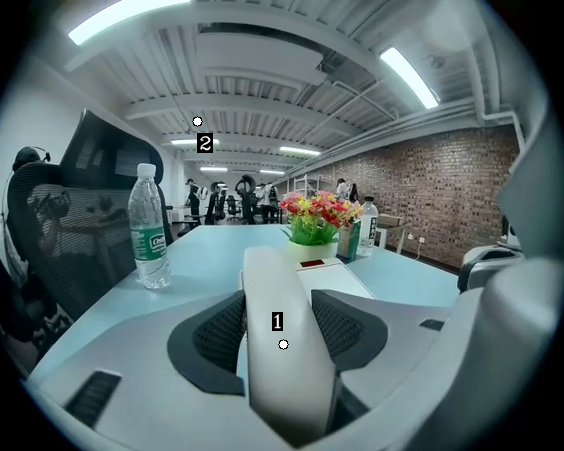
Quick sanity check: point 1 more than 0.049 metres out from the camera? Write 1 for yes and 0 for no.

1

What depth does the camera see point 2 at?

approximately 2.31 metres

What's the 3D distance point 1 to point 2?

approximately 3.83 metres

